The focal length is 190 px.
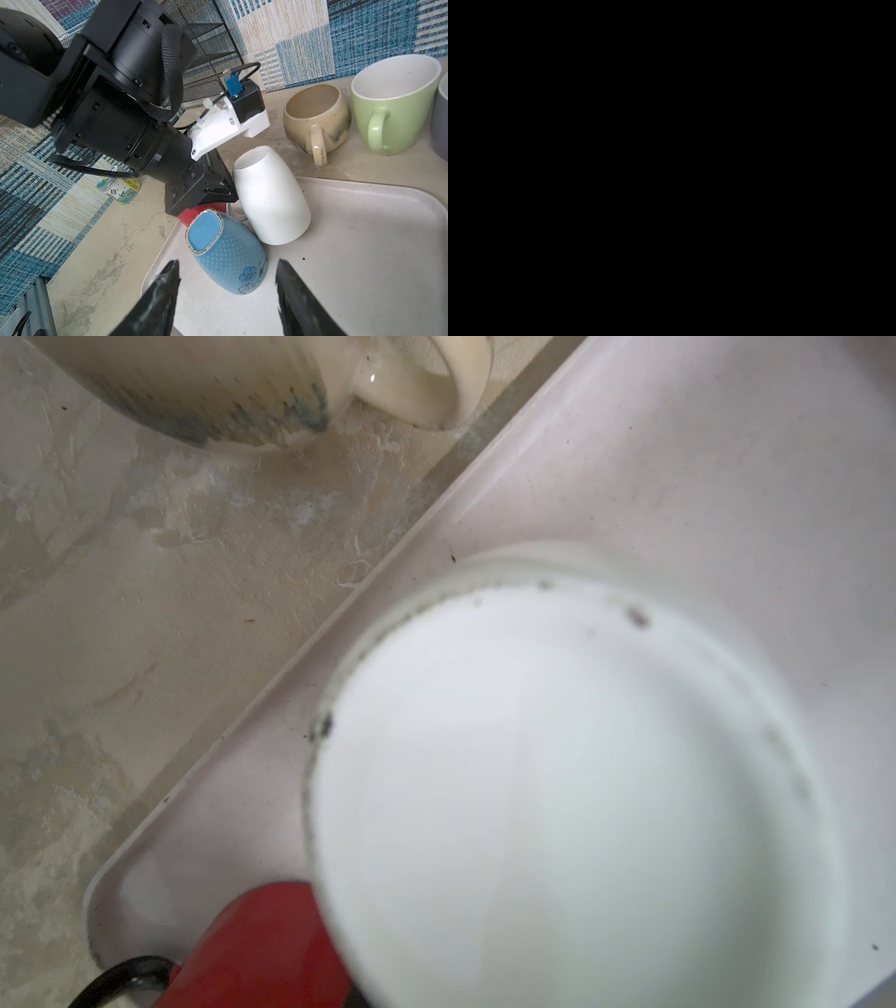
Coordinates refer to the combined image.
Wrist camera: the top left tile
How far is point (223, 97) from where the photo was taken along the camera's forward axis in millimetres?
190

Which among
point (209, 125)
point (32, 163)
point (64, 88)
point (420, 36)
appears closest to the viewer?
point (64, 88)

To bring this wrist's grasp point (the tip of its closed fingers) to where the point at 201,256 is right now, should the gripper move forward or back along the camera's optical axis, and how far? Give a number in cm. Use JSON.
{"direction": "forward", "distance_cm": 11.7}

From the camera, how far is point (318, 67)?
0.477 metres

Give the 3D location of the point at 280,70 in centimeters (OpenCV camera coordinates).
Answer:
(16.0, -25.9, 53.4)

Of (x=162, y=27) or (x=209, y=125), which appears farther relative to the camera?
(x=209, y=125)

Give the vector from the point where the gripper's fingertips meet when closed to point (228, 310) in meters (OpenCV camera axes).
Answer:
(0.004, 0.130, 0.162)

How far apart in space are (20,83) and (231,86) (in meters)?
0.154

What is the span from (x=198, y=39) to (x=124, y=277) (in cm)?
62.7

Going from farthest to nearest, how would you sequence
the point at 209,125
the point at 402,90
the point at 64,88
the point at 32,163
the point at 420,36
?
the point at 32,163, the point at 420,36, the point at 402,90, the point at 209,125, the point at 64,88

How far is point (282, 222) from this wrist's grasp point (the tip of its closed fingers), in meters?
0.143

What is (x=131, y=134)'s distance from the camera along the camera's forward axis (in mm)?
176

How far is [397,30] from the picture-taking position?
359mm

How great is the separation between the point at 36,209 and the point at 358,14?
94.7 cm

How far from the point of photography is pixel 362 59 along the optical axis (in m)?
0.420

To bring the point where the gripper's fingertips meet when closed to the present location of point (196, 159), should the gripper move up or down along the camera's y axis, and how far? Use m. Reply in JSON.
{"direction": "up", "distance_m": 0.058}

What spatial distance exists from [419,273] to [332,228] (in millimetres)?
86

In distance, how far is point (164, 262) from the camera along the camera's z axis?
0.366 m

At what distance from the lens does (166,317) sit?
79 mm

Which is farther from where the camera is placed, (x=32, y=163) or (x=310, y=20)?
(x=32, y=163)

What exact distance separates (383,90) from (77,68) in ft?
1.181

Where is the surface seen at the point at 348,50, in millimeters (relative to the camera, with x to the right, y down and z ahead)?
(285, -251, 421)

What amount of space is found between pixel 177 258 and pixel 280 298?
0.303m

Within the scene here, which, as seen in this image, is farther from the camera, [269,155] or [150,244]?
[150,244]

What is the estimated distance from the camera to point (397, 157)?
10.47 inches

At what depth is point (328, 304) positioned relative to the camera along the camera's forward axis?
8.21 inches

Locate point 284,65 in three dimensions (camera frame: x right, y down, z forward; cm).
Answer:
(16.7, -26.5, 51.9)
